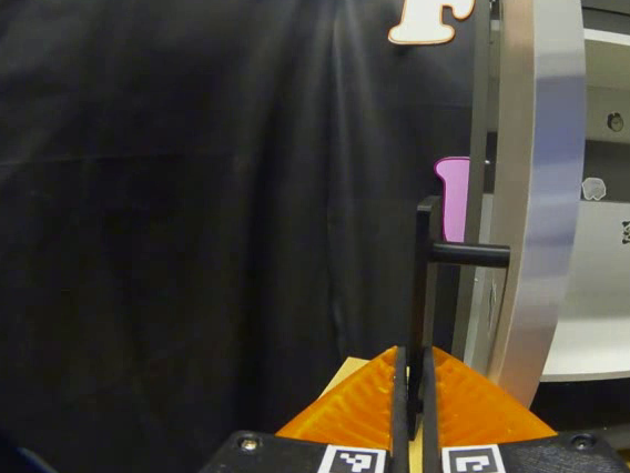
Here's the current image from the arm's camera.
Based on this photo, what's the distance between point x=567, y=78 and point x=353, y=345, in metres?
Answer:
0.923 metres.
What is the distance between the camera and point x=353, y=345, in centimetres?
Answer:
91.6 centimetres.
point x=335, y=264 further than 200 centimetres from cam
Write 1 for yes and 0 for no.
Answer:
0
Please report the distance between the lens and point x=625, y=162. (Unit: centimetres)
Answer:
37.5 centimetres.
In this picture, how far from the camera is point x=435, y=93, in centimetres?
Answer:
67.9 centimetres.
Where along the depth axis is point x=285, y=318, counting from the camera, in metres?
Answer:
0.752 metres.
